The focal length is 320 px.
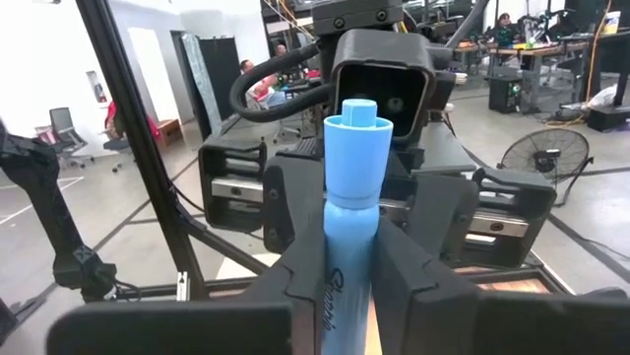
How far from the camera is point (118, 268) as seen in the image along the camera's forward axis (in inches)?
92.56

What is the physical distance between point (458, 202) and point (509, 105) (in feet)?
17.30

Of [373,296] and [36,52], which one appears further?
[36,52]

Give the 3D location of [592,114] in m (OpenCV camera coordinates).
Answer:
(3.156, -0.733, 3.561)

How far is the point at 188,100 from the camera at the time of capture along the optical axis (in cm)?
562.6

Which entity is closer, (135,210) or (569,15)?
(135,210)

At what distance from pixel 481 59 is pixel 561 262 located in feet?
15.59

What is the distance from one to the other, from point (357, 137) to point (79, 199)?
15.378ft

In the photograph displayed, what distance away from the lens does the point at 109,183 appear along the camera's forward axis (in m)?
4.20

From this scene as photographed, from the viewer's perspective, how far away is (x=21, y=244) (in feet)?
9.64

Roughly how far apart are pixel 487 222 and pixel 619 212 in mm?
2859

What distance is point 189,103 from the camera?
5.64 meters

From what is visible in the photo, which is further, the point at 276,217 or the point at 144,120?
the point at 144,120

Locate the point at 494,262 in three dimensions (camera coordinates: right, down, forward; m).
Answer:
(0.103, 0.047, 0.179)

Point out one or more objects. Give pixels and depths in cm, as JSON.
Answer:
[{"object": "light-blue marker", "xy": [346, 248], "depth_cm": 9.2}]

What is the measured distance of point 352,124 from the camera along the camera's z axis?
3.33 inches

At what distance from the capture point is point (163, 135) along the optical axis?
16.953ft

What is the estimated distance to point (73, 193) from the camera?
4042 mm
